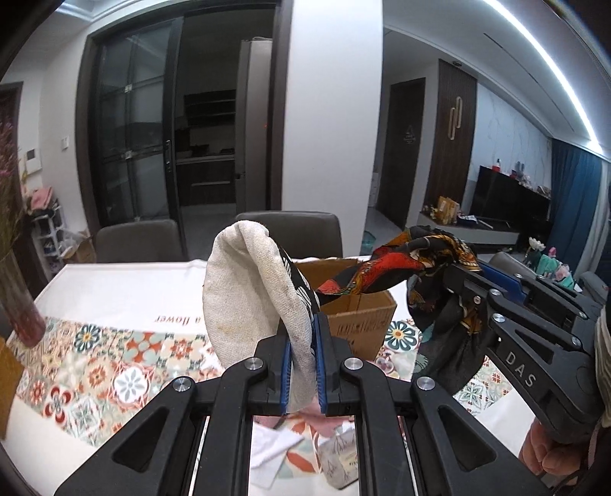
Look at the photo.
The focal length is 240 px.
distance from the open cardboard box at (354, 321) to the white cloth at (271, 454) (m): 0.23
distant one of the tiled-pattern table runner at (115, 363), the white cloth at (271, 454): tiled-pattern table runner
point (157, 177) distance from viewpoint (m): 1.32
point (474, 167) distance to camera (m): 2.23
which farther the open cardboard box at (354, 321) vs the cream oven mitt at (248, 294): open cardboard box
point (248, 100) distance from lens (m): 1.27
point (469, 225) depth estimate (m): 2.24
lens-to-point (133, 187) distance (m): 1.30
